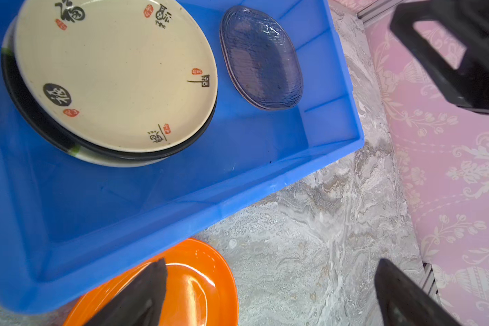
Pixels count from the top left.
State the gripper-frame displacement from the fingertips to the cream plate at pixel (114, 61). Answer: To land the fingertips on the cream plate, translate the gripper 13.6 cm to the left, 5.3 cm up and 15.2 cm forward.
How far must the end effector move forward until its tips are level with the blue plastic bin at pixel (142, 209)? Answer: The blue plastic bin lies ahead of the gripper tips, along the gripper axis, by 10.7 cm.
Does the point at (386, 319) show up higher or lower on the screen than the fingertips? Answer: In the camera image, the point at (386, 319) appears lower than the fingertips.
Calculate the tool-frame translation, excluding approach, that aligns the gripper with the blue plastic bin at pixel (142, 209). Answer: To line the gripper up with the blue plastic bin at pixel (142, 209) in its own frame, it should move 11.8 cm to the left and 6.4 cm down.
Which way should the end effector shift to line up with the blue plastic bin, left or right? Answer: Relative to the gripper, the blue plastic bin is on the left.
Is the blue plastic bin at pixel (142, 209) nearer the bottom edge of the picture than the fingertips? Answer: No.
